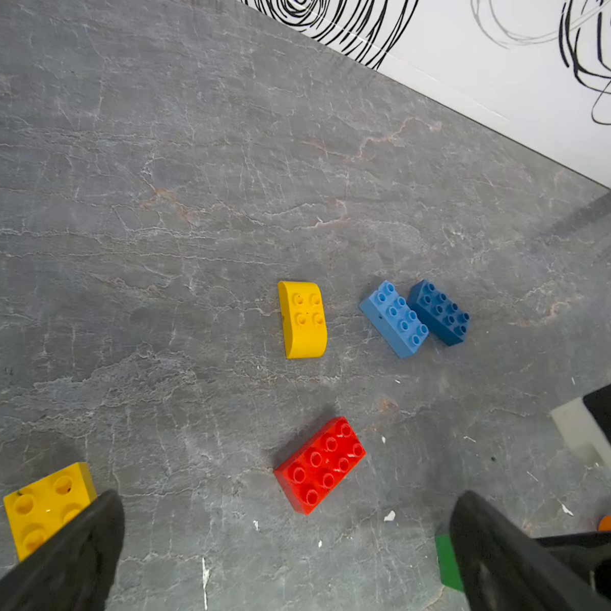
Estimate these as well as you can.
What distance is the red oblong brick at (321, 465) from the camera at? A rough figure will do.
0.24 meters
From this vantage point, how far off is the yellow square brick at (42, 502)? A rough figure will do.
0.16 meters
